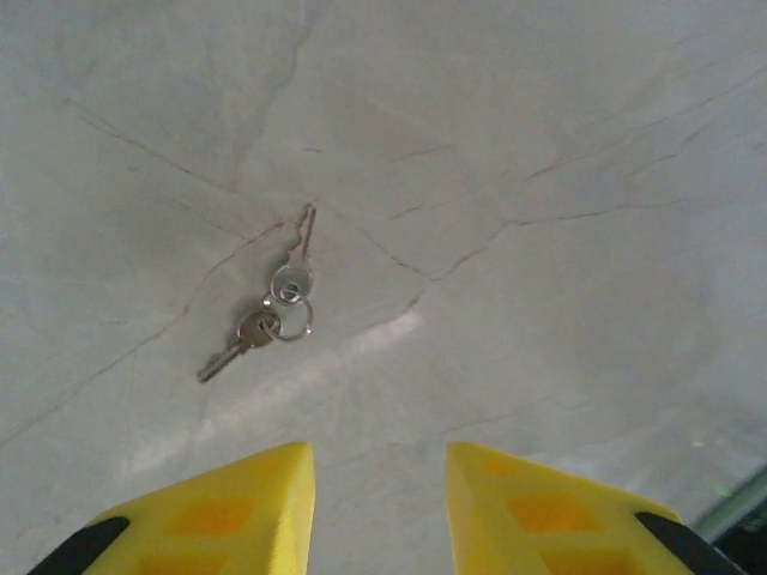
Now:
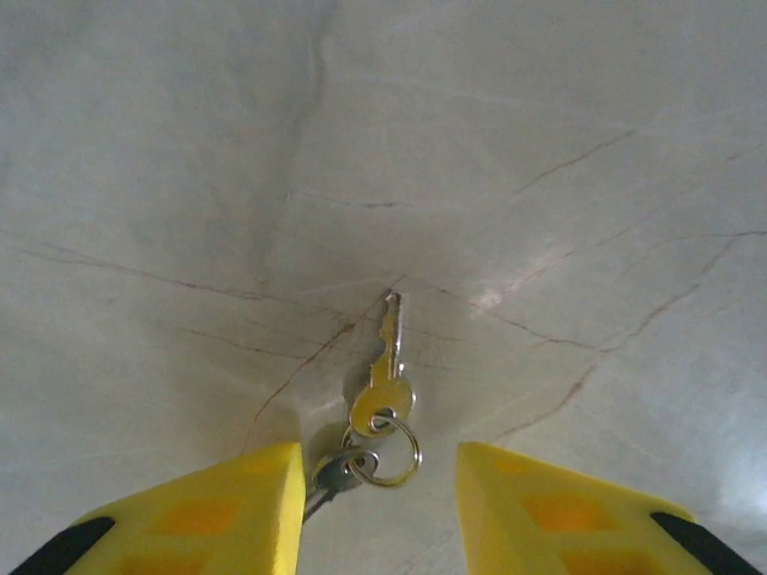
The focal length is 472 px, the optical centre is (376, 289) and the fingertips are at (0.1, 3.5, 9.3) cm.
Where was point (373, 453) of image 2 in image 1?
[280, 316]
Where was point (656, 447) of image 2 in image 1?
[459, 357]
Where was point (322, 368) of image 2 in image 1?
[257, 249]
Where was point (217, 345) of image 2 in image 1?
[194, 218]
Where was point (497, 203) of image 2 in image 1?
[379, 167]
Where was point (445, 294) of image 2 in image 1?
[341, 216]
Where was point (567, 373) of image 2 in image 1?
[408, 290]
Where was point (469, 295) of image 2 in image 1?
[355, 221]
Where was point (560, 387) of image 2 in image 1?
[403, 299]
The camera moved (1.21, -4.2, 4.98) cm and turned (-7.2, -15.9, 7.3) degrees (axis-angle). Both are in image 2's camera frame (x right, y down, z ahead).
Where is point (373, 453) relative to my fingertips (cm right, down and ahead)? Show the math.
In image 1: (280, 316)
Lens distortion: small
Without the rotation = (280, 316) rotated by (7.2, 15.9, -7.3) degrees = (413, 260)
Shift in y = 260 - 453 = -193 px
Pixels from centre = 260 - 289 = -29 px
Depth = (focal length · move down - pixels from centre · move ahead) / shift = (472 · (-4.2) - (-29) · 4.98) / (-193) = (-1982.4 - (-144.42)) / (-193) = -1837.98 / (-193) = 9.5 cm
Right of the camera = (x - centre x) · depth / focal length = (373 - 376) · 9.5 / 472 = -0.1 cm
Down from the camera = (y - centre y) · depth / focal length = (453 - 289) · 9.5 / 472 = 3.3 cm
Offset = (right, down, depth) - fingertips = (-0.1, 3.3, 9.5) - (0.1, 3.5, 9.3) = (-0.2, -0.2, 0.2) cm
Between the fingers? yes
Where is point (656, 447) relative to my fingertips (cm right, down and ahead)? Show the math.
In image 1: (459, 357)
Lens distortion: small
Without the rotation = (459, 357) rotated by (7.2, 15.9, -7.3) degrees = (608, 280)
Shift in y = 280 - 447 = -167 px
Pixels from centre = 280 - 289 = -9 px
Depth = (focal length · move down - pixels from centre · move ahead) / shift = (472 · (-4.2) - (-9) · 4.98) / (-167) = (-1982.4 - (-44.82)) / (-167) = -1937.58 / (-167) = 11.6 cm
Right of the camera = (x - centre x) · depth / focal length = (656 - 376) · 11.6 / 472 = 6.9 cm
Down from the camera = (y - centre y) · depth / focal length = (447 - 289) · 11.6 / 472 = 3.9 cm
Offset = (right, down, depth) - fingertips = (6.9, 3.9, 11.6) - (0.1, 3.5, 9.3) = (6.8, 0.4, 2.3) cm
Between the fingers? no
